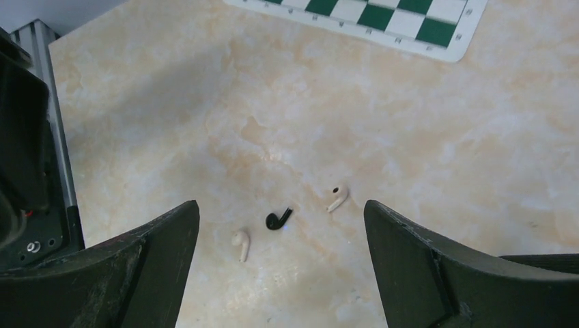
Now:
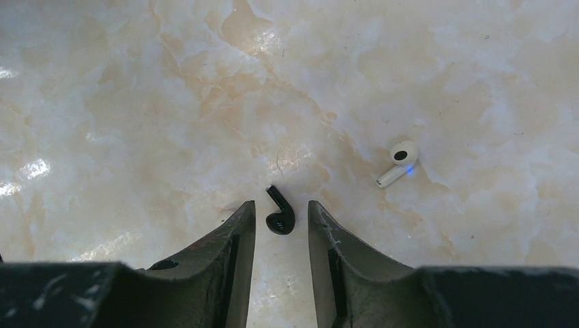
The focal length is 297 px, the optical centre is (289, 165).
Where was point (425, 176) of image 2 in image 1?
[354, 204]
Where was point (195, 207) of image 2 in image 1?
[219, 231]
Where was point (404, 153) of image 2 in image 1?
[337, 188]
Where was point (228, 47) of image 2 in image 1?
[244, 141]
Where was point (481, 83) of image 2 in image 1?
[379, 152]
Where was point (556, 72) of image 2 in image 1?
[417, 145]
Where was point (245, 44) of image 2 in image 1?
[253, 139]
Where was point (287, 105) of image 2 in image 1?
[275, 169]
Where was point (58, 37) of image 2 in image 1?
[151, 140]
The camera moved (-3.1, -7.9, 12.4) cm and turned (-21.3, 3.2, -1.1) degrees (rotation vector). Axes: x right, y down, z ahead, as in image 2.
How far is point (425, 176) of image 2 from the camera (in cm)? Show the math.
In image 1: (354, 204)
Lens distortion: small
Without the rotation = (354, 204) rotated by (21.3, -3.2, 1.1) degrees = (338, 93)
Parallax in x = 338 − 425 = -87 px
Pixels from centre = 338 − 289 = 49 px
Depth = (focal length × move right − pixels from centre × move ahead) / parallax = (297 × (-3.1) − 49 × 12.4) / (-87) = (-920.7 − 607.6) / (-87) = -1528.3 / (-87) = 17.6 cm
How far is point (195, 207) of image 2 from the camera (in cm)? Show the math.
In image 1: (219, 231)
Lens distortion: small
Without the rotation = (219, 231) rotated by (21.3, -3.2, 1.1) degrees = (202, 118)
Parallax in y = 118 − 207 = -89 px
Pixels from centre = 118 − 165 = -47 px
Depth = (focal length × move down − pixels from centre × move ahead) / parallax = (297 × (-7.9) − (-47) × 12.4) / (-89) = (-2346.3 − (-582.8)) / (-89) = -1763.5 / (-89) = 19.8 cm
